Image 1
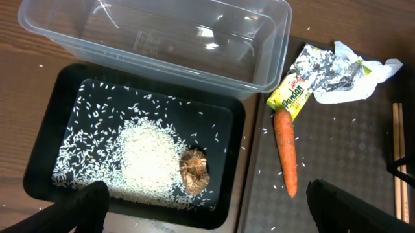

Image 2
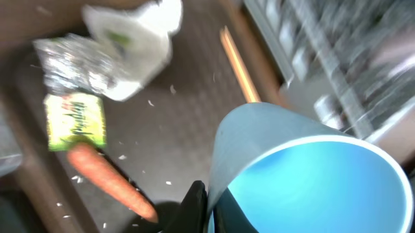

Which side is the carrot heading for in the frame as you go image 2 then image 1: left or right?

right

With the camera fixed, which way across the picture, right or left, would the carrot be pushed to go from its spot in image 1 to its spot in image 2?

left

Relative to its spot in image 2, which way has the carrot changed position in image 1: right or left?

right

